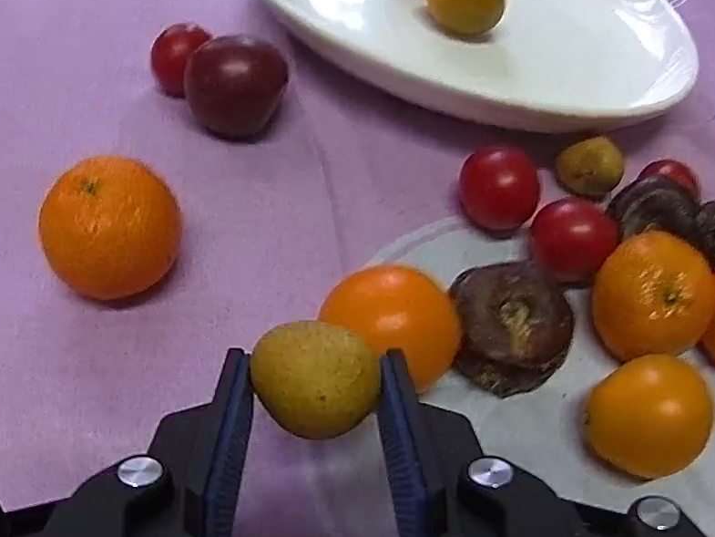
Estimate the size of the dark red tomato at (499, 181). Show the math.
Physical size: about 3.1 cm
Endpoints: (499, 145), (499, 232)
Size in pixels = 232 - 145 = 87 px
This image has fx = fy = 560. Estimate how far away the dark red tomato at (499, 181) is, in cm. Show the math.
Depth = focal length * physical size / size in pixels = 560 * 3.1 / 87 = 20.0 cm
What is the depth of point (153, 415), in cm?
15.1
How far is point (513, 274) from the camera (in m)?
0.16
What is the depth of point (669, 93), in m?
0.21
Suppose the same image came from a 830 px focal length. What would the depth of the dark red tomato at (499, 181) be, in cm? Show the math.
Depth = focal length * physical size / size in pixels = 830 * 3.1 / 87 = 29.6 cm
